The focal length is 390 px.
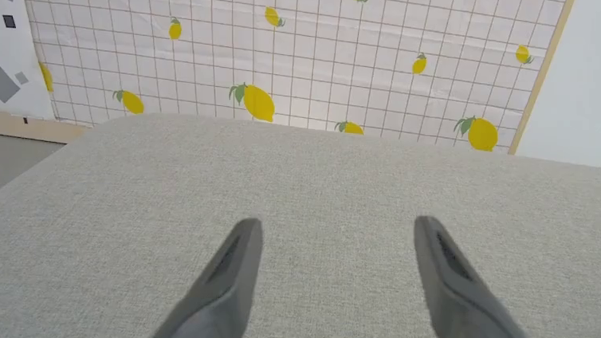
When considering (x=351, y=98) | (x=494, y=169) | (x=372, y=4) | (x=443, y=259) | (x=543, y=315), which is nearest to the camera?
(x=443, y=259)

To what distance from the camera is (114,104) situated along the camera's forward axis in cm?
112.1

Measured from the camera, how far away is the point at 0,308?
0.248m

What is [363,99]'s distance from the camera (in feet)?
3.336

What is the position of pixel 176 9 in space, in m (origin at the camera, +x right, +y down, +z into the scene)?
(-0.291, -0.377, 0.978)

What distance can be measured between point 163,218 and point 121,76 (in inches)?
34.45

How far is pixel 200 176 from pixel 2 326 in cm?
20.1

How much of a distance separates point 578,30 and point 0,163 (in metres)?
1.587

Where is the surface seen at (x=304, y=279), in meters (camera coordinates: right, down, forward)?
(0.003, 0.080, 0.279)

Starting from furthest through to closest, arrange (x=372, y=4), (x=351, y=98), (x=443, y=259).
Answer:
1. (x=351, y=98)
2. (x=372, y=4)
3. (x=443, y=259)

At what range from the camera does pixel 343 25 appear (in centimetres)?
94.2

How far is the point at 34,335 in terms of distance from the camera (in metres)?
0.231

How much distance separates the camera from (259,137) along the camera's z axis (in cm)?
49.1

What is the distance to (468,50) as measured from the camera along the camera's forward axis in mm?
927

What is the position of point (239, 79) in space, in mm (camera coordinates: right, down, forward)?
(-154, -228, 1038)

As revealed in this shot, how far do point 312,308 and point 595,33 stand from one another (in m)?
1.148

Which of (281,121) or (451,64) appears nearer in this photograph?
(451,64)

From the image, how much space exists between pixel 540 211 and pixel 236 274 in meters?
0.371

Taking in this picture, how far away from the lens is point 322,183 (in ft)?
1.288

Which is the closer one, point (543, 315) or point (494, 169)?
point (543, 315)

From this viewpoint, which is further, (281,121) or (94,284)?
(281,121)

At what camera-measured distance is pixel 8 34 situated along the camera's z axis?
3.465ft

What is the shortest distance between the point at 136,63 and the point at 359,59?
0.570m
